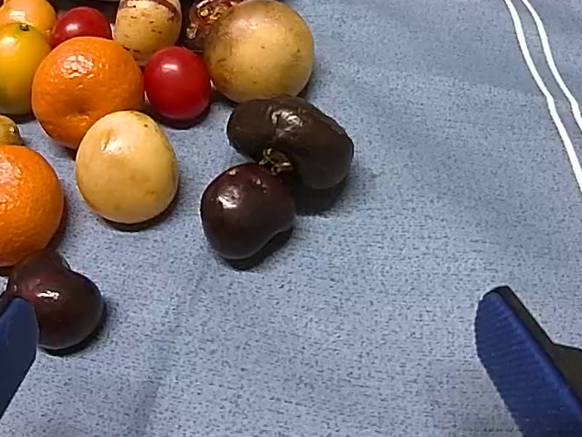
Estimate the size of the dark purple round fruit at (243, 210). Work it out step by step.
Real size ~ 3.0 cm
Opposite edges: (207, 237), (282, 181)
Size in the image = sqrt((282 - 207)**2 + (237 - 181)**2) = 94 px
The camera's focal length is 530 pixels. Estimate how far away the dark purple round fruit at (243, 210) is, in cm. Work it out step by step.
Depth = focal length * real size / size in the image = 530 * 3.0 / 94 = 16.9 cm
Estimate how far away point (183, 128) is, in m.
0.218
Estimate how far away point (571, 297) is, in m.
0.151
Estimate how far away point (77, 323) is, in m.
0.144
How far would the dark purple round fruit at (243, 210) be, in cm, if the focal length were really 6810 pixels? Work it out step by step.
Depth = focal length * real size / size in the image = 6810 * 3.0 / 94 = 217.3 cm
